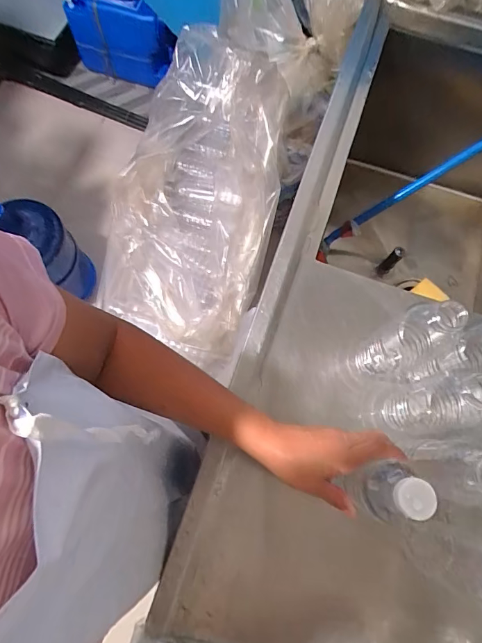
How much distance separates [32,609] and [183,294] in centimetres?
56.3

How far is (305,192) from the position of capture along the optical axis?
646 millimetres

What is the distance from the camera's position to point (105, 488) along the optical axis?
0.288 m

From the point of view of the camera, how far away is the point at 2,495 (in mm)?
223

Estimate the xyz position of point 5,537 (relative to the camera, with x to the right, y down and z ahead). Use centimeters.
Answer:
(-13.2, 12.1, 22.2)

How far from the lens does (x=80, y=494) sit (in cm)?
26.1

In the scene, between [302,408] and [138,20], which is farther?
[138,20]

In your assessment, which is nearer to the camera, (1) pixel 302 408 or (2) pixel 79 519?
(2) pixel 79 519

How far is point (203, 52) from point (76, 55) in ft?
4.290

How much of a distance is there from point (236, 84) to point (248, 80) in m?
0.026

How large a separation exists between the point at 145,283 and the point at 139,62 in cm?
166.6

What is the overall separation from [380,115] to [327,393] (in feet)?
3.292

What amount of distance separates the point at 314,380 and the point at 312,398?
0.025m

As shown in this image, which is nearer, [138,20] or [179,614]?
[179,614]

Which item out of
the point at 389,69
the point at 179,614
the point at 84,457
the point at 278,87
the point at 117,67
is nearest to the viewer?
the point at 84,457

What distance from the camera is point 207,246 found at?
90.8 cm

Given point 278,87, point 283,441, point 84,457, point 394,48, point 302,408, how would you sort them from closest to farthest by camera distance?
point 84,457
point 283,441
point 302,408
point 278,87
point 394,48

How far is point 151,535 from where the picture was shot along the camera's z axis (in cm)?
41.7

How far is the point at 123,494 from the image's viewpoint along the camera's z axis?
0.320 meters

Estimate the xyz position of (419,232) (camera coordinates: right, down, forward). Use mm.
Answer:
(481, -240, 1064)

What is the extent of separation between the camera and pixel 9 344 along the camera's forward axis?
247 mm

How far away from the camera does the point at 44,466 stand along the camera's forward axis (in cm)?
23.1

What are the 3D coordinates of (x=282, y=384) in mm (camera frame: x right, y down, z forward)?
(58, 88, 557)
